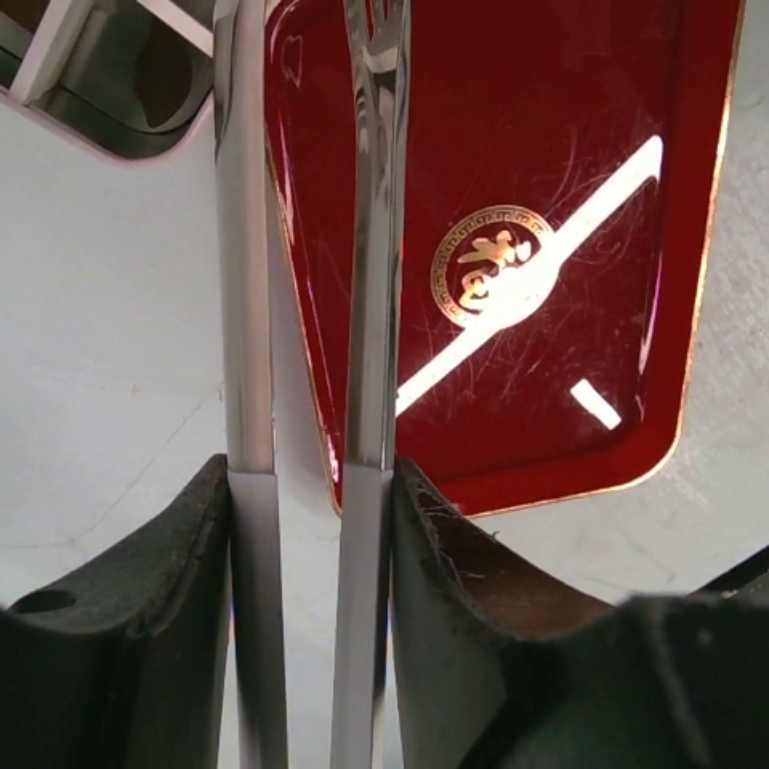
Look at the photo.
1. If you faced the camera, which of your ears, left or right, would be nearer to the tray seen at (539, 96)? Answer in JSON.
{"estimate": "left"}
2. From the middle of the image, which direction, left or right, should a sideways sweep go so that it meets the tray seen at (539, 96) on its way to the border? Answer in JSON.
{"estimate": "right"}
